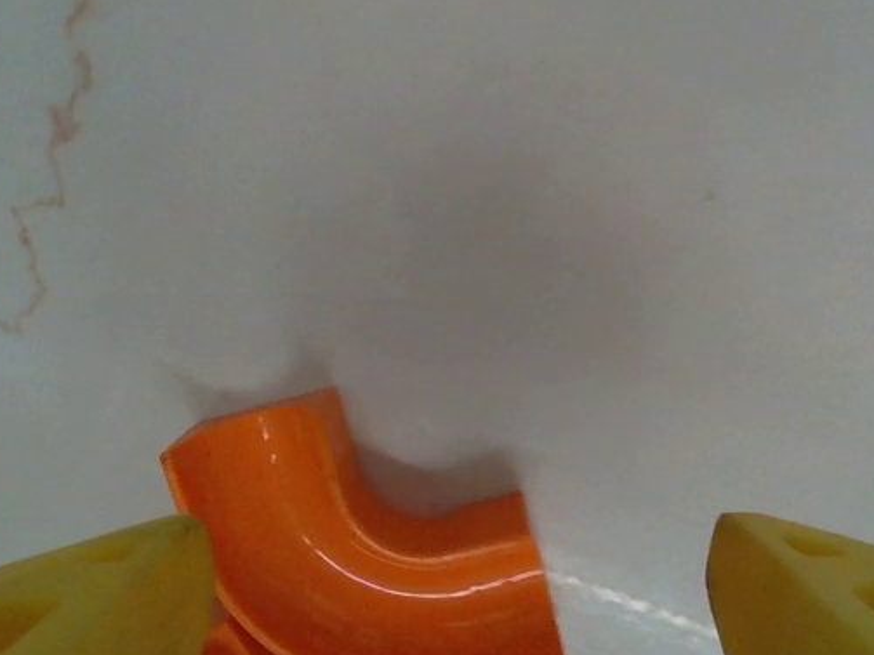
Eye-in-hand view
(1) Moving forward 4.9 cm, would the gripper's fingertips go farther than the curved orange lego at pixel x=360, y=558? Yes or no?
Solution: Yes
(2) In the camera image, which side of the curved orange lego at pixel x=360, y=558 is the hand on: right or left?
Solution: Right
